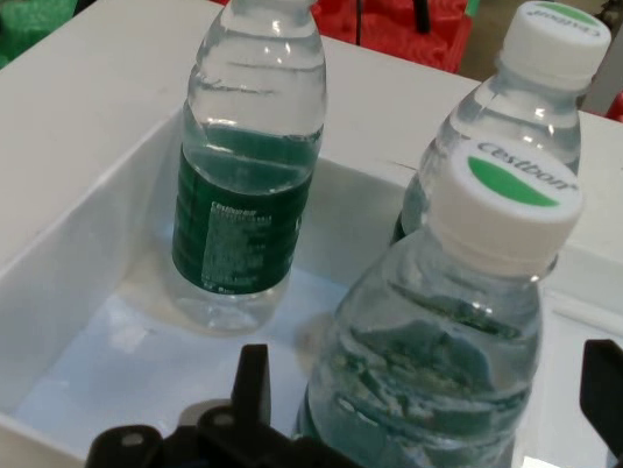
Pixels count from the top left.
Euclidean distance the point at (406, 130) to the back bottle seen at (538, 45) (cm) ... 31.1
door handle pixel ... not in the image
